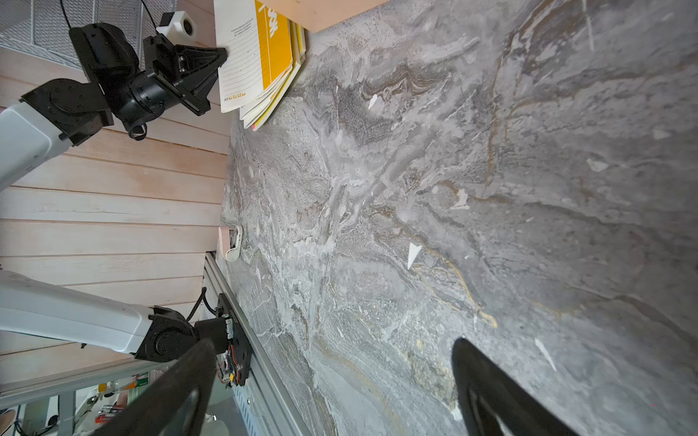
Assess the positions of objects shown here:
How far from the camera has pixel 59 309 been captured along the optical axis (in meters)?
0.315

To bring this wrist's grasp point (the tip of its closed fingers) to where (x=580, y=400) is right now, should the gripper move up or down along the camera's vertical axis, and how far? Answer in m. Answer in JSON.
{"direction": "down", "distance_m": 0.028}

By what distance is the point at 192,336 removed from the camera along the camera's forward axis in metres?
0.397

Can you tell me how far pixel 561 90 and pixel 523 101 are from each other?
0.016 meters

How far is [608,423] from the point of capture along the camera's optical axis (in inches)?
4.10

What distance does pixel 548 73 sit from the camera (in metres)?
0.126

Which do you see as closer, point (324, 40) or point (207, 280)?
point (324, 40)

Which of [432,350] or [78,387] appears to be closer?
[432,350]

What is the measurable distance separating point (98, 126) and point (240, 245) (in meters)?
0.273

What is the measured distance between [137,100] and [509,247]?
1.618 feet

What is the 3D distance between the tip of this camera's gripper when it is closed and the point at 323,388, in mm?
203

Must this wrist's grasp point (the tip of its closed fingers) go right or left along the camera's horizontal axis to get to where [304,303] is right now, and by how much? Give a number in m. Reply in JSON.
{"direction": "left", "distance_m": 0.039}

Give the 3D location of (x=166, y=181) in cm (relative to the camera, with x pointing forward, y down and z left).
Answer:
(62.4, -7.9, 43.0)

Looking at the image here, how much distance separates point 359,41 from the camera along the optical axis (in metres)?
0.245

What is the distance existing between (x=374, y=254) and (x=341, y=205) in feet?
0.207

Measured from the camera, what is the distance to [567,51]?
0.121 m

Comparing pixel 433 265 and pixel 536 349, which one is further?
pixel 433 265

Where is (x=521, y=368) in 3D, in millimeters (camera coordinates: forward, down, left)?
(128, 76, -98)

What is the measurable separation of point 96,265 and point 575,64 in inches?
33.50

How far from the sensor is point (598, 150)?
0.111 metres

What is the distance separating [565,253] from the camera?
4.62 inches

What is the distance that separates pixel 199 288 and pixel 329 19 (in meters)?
0.739

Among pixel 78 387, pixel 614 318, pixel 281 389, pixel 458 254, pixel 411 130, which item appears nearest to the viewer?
pixel 614 318

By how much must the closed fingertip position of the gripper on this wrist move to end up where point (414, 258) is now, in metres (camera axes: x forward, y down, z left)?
(0.087, -0.020, -0.059)

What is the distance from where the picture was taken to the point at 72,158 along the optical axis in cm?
51.9

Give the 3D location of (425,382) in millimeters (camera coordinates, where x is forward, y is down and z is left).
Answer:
(170, 109, -63)

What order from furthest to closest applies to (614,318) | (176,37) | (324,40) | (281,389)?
(176,37), (281,389), (324,40), (614,318)
